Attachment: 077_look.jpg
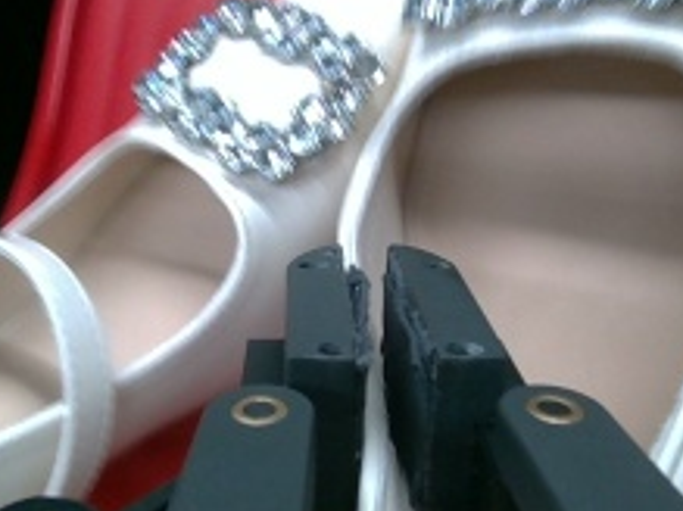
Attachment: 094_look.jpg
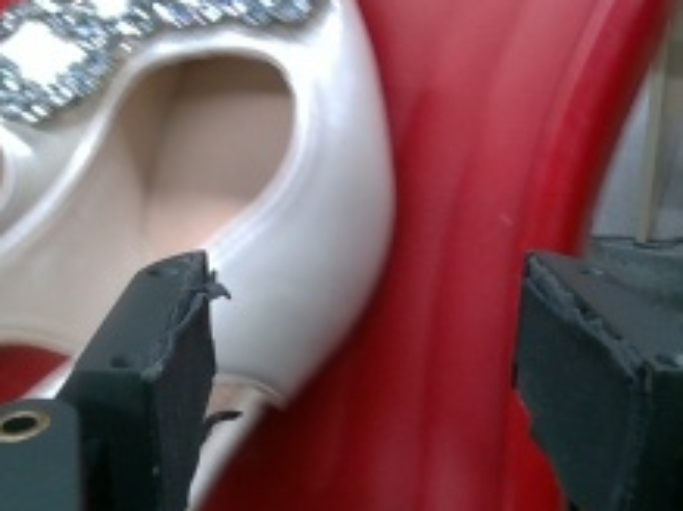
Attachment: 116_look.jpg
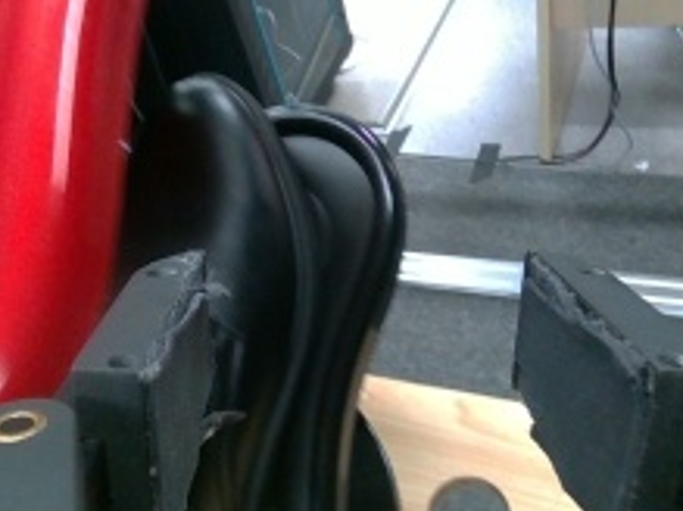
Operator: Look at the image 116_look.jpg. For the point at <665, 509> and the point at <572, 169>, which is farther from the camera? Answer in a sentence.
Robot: Comparing the point at <665, 509> with the point at <572, 169>, the object at greater depth is the point at <572, 169>.
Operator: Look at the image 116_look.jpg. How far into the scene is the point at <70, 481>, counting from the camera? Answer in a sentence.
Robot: Measured from the camera, the point at <70, 481> is 0.06 m away.
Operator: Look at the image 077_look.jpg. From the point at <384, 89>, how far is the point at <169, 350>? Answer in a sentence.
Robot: The 3D distance between the point at <384, 89> and the point at <169, 350> comes to 0.07 m.
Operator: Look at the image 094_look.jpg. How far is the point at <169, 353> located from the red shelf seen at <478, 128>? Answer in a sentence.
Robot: The vector from the point at <169, 353> to the red shelf seen at <478, 128> has a length of 0.12 m.
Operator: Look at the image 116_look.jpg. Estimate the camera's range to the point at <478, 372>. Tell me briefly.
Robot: The depth of the point at <478, 372> is 1.25 m.
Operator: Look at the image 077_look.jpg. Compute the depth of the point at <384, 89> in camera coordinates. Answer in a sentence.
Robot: Relative to the camera, the point at <384, 89> sits at a depth of 0.14 m.
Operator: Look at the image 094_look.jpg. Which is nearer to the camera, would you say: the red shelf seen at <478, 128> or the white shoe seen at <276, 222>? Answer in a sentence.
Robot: The red shelf seen at <478, 128> and the white shoe seen at <276, 222> differ in depth, and the closer of them is the white shoe.
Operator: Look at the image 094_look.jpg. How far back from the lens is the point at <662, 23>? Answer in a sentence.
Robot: From the lens, the point at <662, 23> is about 0.17 m away.
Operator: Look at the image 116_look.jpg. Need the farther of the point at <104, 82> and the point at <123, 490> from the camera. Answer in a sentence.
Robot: Out of the point at <104, 82> and the point at <123, 490>, the one further from the camera is the point at <104, 82>.
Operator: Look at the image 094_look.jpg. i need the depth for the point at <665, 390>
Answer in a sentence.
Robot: The distance between the lens and the point at <665, 390> is 0.07 m.
